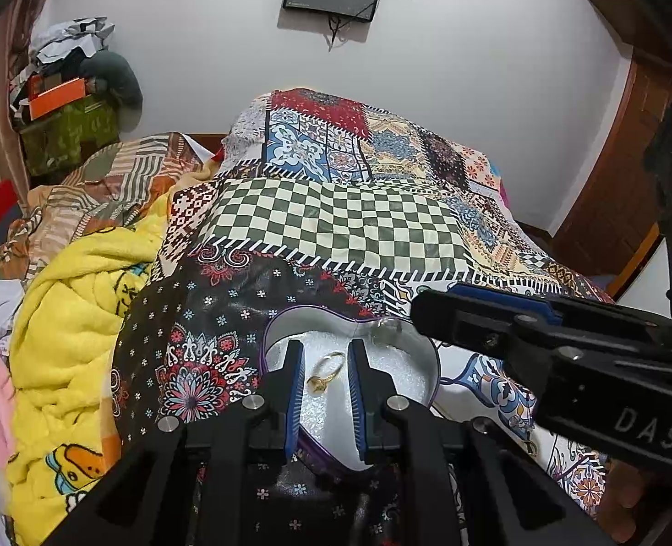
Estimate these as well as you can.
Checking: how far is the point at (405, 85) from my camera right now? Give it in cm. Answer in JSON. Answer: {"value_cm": 117.7}
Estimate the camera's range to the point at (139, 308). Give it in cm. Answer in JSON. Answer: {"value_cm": 19.9}
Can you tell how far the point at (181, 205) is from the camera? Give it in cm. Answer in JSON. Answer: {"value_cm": 29.1}
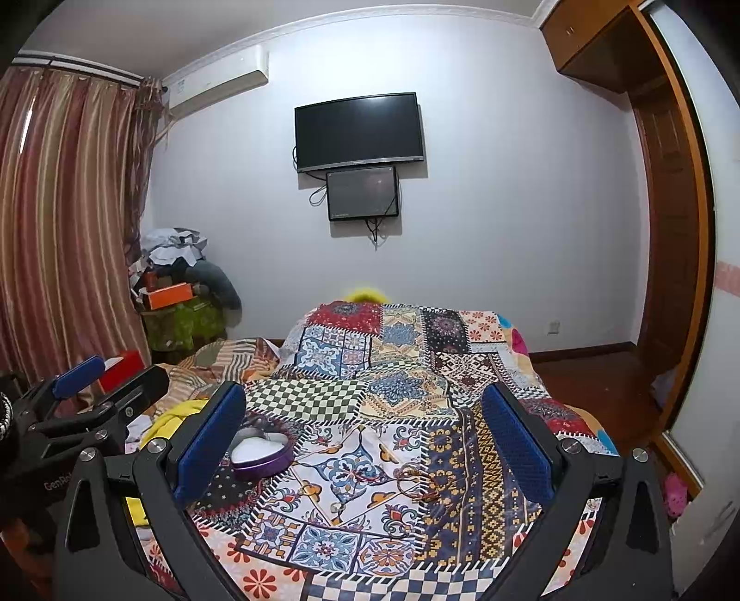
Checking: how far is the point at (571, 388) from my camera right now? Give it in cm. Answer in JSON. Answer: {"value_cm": 135.3}
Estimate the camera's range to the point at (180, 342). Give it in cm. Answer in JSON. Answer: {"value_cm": 149.2}
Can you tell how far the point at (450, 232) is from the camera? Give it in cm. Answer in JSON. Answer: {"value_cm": 156.2}
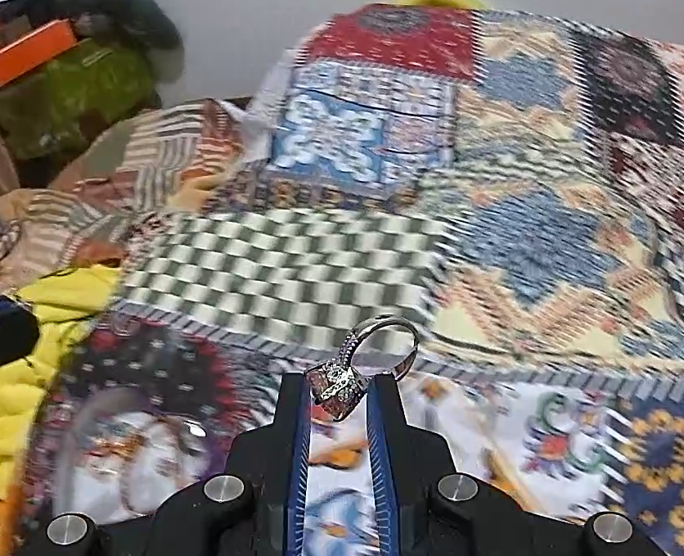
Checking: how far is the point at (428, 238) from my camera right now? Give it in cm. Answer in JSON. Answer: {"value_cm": 32.7}
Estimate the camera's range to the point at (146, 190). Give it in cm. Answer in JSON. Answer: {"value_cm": 92.9}
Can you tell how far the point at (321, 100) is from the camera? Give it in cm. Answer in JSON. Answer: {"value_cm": 59.9}
